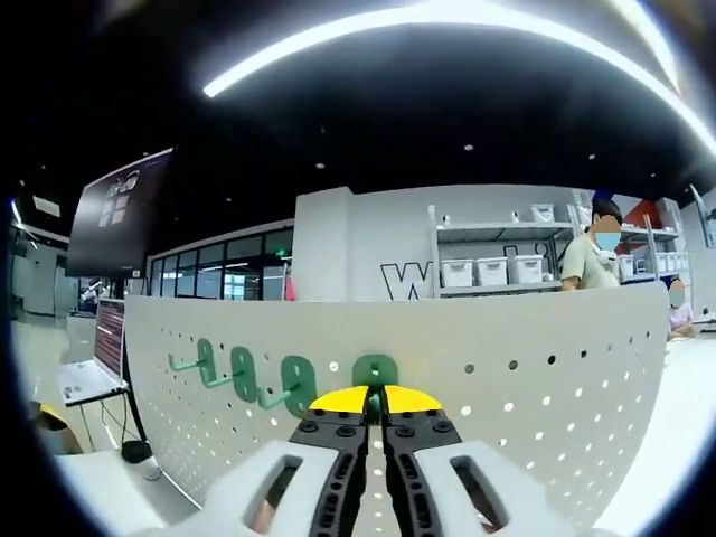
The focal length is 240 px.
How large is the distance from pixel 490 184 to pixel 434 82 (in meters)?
1.61

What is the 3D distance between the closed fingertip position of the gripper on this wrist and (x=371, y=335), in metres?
0.03

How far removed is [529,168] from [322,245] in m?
2.71

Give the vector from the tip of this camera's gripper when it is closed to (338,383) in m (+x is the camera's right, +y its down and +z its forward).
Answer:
(-0.031, 0.008, 0.001)

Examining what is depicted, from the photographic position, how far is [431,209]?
6.680 feet

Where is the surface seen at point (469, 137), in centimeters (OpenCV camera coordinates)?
(98.4, -139.7, 194.1)

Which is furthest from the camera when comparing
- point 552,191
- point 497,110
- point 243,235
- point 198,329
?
point 243,235

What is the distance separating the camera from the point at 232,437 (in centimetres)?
14.7

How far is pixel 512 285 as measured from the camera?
72.42 inches

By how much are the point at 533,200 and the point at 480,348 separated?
3.09m

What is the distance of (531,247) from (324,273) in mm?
2423

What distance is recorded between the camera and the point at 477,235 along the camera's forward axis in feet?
7.11

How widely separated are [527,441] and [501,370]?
0.191 feet

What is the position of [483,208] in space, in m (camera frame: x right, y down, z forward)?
(1.322, -0.789, 2.490)

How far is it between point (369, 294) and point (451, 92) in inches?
88.71

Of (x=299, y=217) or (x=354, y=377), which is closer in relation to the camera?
(x=354, y=377)

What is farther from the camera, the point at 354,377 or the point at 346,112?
the point at 346,112

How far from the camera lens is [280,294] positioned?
350.7 cm

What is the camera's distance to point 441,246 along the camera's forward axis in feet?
8.17

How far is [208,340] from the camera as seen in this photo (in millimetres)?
162

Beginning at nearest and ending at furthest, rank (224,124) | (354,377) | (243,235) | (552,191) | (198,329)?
(354,377)
(198,329)
(224,124)
(552,191)
(243,235)

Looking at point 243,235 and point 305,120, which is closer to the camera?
point 305,120

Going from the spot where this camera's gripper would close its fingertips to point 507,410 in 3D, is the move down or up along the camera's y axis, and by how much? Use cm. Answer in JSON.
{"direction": "down", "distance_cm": 2.2}

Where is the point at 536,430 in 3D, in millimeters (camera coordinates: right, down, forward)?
(101, 95, 95)

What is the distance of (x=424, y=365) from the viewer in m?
0.12

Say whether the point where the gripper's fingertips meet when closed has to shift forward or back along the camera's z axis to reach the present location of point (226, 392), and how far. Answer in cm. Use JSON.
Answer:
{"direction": "forward", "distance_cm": 2.4}

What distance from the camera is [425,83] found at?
1408mm
